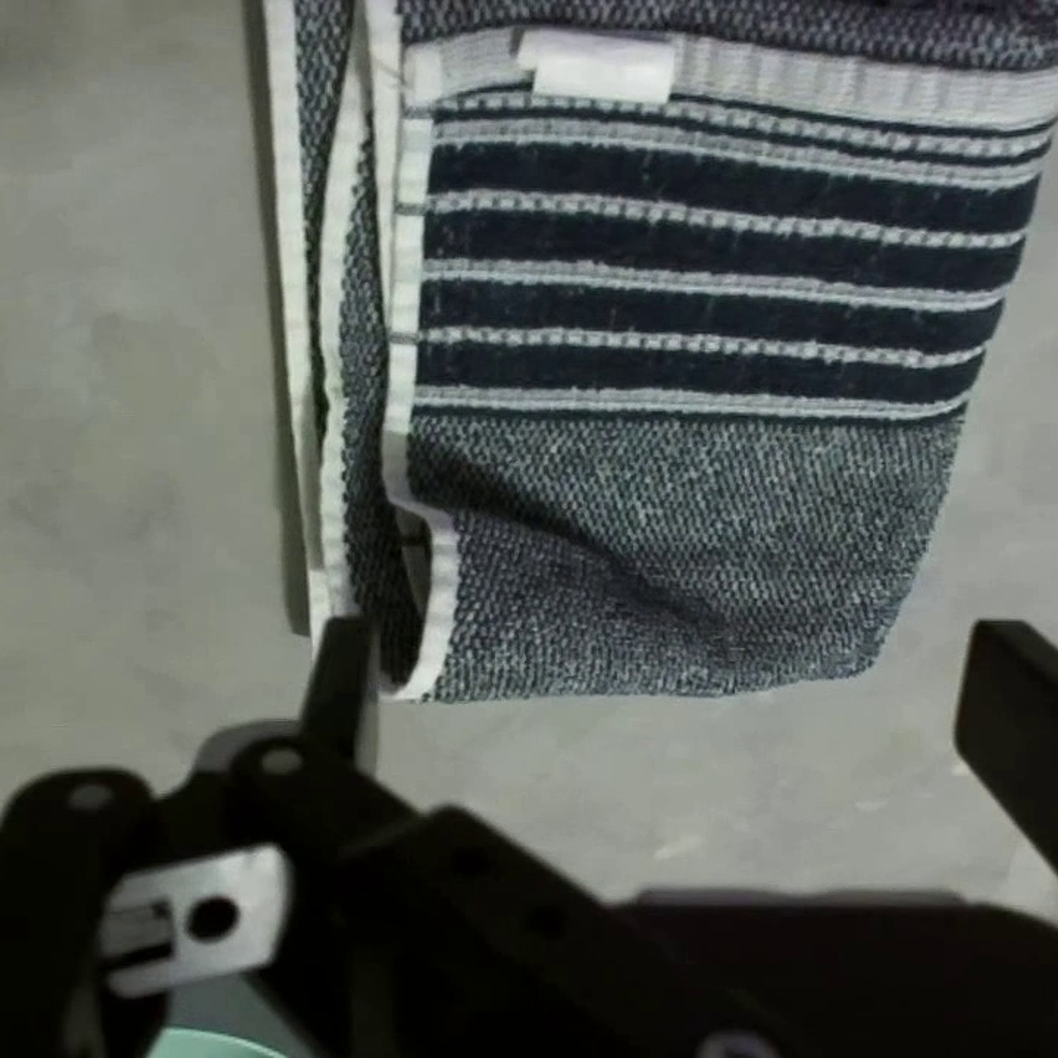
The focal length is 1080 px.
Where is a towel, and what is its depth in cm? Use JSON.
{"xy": [654, 210], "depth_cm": 29.3}
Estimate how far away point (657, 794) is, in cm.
46.6
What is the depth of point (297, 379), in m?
0.328
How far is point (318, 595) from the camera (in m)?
0.358
